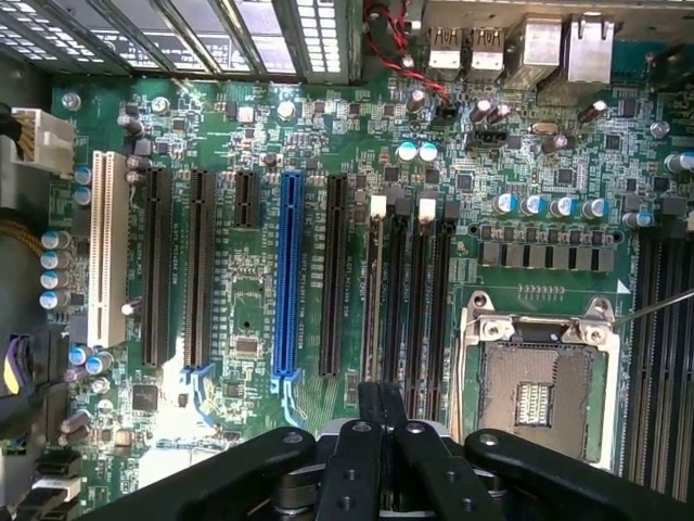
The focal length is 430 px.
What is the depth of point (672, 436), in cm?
19.6
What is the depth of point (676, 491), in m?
0.197
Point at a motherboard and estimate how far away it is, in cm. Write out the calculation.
Position in the image: (283, 244)
Edge pixels: (51, 295), (637, 258)
Span in pixels = sqrt((637 - 51)**2 + (295 - 258)**2) = 587 px
Real span ~ 26.9 cm
Depth = focal length * real span / span in pixels = 430 * 26.9 / 587 = 19.7 cm
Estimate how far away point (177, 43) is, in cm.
16.7
